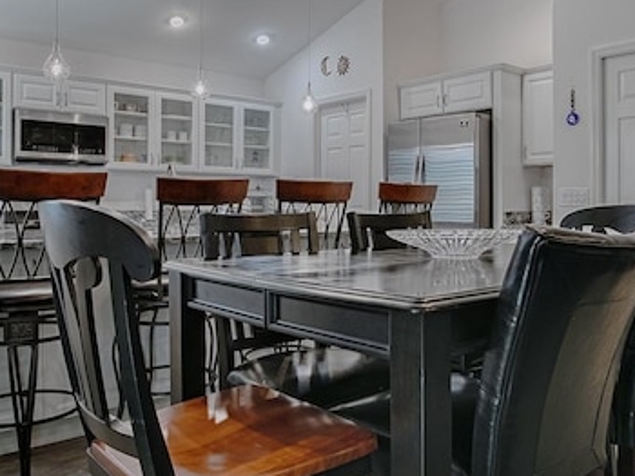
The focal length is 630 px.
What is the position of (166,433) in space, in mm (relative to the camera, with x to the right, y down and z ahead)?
(-276, 357, 1173)

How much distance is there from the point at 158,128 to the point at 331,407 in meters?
4.98

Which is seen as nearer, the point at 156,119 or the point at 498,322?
the point at 498,322

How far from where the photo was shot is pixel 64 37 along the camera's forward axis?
5.53 meters

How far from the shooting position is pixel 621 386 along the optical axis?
142cm

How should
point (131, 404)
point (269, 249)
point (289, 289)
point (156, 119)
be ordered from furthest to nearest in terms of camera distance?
1. point (156, 119)
2. point (269, 249)
3. point (289, 289)
4. point (131, 404)

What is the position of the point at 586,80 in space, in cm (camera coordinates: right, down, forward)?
(180, -105, 407)

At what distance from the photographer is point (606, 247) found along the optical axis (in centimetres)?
96

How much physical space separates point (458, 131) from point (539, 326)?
4.29 metres

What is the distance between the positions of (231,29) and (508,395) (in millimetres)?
5509

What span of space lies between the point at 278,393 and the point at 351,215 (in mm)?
1291

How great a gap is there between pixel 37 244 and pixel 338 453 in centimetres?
190

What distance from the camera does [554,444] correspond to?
111 centimetres

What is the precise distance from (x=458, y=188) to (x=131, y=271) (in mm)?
4476

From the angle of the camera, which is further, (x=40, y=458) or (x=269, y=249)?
(x=40, y=458)

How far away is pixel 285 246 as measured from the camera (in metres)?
2.49

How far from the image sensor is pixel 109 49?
586 centimetres

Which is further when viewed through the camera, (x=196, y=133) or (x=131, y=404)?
(x=196, y=133)

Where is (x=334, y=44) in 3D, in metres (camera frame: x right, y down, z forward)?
(0.18, -1.90, 6.08)

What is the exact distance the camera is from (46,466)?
2.56 meters

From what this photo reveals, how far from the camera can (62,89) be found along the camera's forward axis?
214 inches

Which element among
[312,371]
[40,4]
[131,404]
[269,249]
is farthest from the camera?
[40,4]

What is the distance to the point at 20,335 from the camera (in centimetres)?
243
